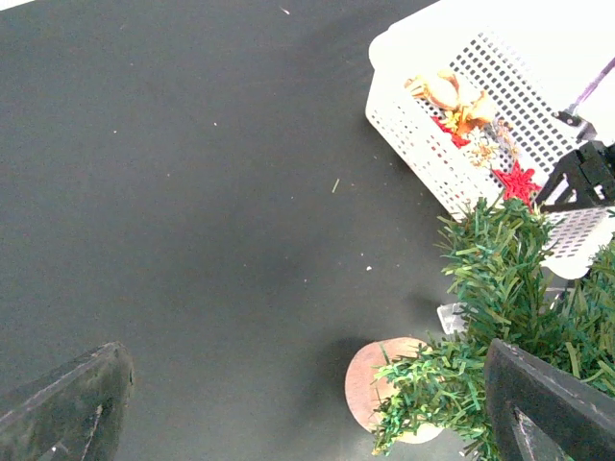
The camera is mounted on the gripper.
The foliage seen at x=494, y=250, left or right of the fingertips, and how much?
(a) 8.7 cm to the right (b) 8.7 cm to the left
(a)
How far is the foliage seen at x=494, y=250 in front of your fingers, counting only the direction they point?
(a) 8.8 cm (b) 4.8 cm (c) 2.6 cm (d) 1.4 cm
(a)
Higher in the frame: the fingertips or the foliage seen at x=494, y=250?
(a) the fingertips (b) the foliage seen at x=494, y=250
(b)
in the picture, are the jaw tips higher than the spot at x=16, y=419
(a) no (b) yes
(b)
